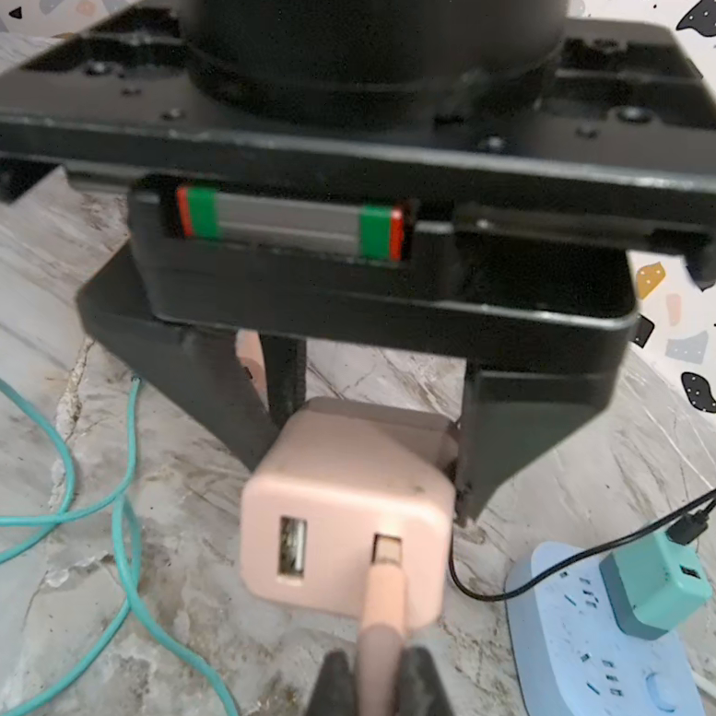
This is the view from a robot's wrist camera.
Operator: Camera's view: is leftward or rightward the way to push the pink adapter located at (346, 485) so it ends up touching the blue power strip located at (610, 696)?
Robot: rightward
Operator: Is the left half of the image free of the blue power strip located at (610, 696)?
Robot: yes
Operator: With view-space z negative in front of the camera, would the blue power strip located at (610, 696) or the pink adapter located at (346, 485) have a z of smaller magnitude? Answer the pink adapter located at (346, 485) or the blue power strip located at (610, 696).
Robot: the pink adapter
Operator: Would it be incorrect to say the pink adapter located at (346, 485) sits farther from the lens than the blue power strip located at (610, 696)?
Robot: yes
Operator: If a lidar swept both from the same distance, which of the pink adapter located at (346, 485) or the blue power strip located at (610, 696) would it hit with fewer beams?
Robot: the pink adapter
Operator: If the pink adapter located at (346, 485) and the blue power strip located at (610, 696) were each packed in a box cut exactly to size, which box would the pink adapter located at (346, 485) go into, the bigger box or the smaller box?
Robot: the smaller box
